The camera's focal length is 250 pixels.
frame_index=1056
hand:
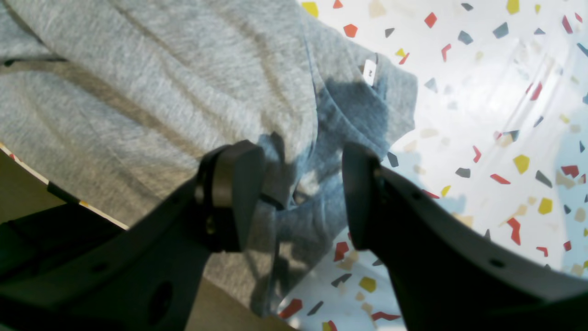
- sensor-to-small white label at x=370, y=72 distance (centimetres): 17.3
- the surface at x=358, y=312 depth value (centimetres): 19.5
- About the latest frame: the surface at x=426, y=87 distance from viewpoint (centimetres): 18.2
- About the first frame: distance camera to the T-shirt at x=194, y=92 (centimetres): 16.1
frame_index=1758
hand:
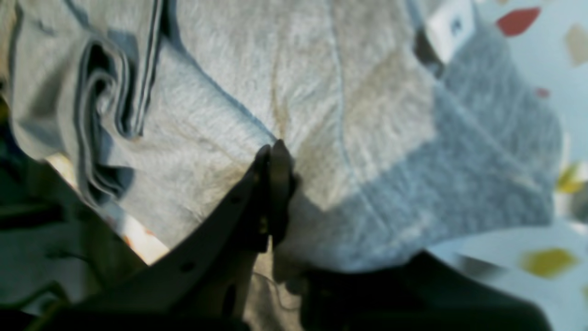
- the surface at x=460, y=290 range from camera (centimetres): 5.0
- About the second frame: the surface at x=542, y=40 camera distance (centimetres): 7.6
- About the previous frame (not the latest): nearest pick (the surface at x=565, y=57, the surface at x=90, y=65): surface at x=90, y=65
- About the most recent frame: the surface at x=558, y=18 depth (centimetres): 7.3
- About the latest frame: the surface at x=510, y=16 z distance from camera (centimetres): 7.7
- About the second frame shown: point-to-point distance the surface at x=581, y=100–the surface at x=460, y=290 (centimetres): 7.3
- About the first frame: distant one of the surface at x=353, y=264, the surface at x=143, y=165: surface at x=353, y=264
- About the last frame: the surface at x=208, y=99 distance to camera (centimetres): 12.5
